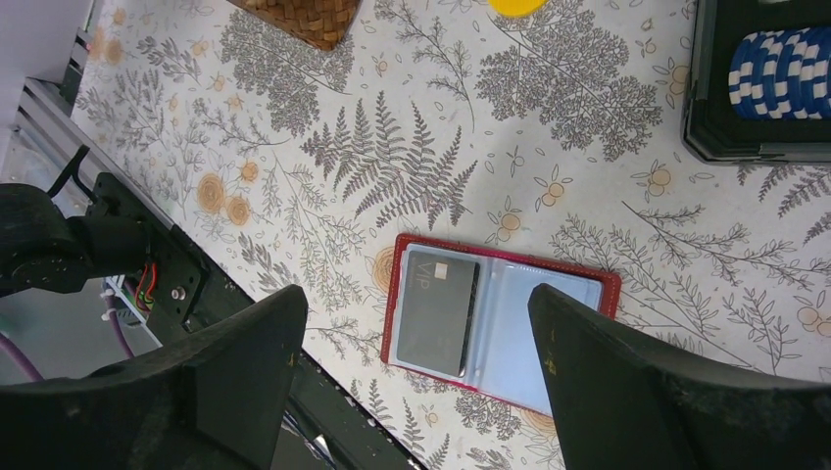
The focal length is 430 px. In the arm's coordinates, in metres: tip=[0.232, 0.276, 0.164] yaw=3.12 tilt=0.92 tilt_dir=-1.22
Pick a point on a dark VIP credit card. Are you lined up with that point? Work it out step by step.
Dark VIP credit card: at (440, 278)
Going straight down, the gripper lands at: (517, 258)
Error right in the image ~ -0.055 m
Error up in the image ~ -0.015 m
Image right, in the arm's axes = (cos(yaw), sin(yaw)) = (cos(3.12), sin(3.12)) = (-1.000, 0.022)
Image up, in the arm's axes = (-sin(yaw), cos(yaw)) = (-0.022, -1.000)
Move = error right * image right + error up * image up = -0.055 * (-1.000, 0.022) + (-0.015) * (-0.022, -1.000) = (0.055, 0.014) m
Goal = tip + move = (0.232, 0.276) + (0.055, 0.014) = (0.287, 0.290) m
Distance to move = sqrt(0.055**2 + 0.014**2) = 0.057 m
Lined up (within 0.02 m)? 0.057 >= 0.02, so no
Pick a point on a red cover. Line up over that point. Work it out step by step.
Red cover: at (610, 279)
Going straight down, the gripper lands at: (517, 258)
Error right in the image ~ 0.057 m
Error up in the image ~ -0.011 m
Image right, in the arm's axes = (cos(yaw), sin(yaw)) = (cos(3.12), sin(3.12)) = (-1.000, 0.022)
Image up, in the arm's axes = (-sin(yaw), cos(yaw)) = (-0.022, -1.000)
Move = error right * image right + error up * image up = 0.057 * (-1.000, 0.022) + (-0.011) * (-0.022, -1.000) = (-0.057, 0.012) m
Goal = tip + move = (0.232, 0.276) + (-0.057, 0.012) = (0.175, 0.288) m
Distance to move = sqrt((-0.057)**2 + 0.012**2) = 0.058 m
Lined up to begin with (within 0.02 m)? 0.058 >= 0.02, so no
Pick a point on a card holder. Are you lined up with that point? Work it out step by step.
Card holder: at (489, 362)
Going straight down, the gripper lands at: (517, 258)
Error right in the image ~ -0.018 m
Error up in the image ~ -0.072 m
Image right, in the arm's axes = (cos(yaw), sin(yaw)) = (cos(3.12), sin(3.12)) = (-1.000, 0.022)
Image up, in the arm's axes = (-sin(yaw), cos(yaw)) = (-0.022, -1.000)
Move = error right * image right + error up * image up = -0.018 * (-1.000, 0.022) + (-0.072) * (-0.022, -1.000) = (0.020, 0.072) m
Goal = tip + move = (0.232, 0.276) + (0.020, 0.072) = (0.252, 0.348) m
Distance to move = sqrt(0.020**2 + 0.072**2) = 0.075 m
Lined up (within 0.02 m)? 0.075 >= 0.02, so no
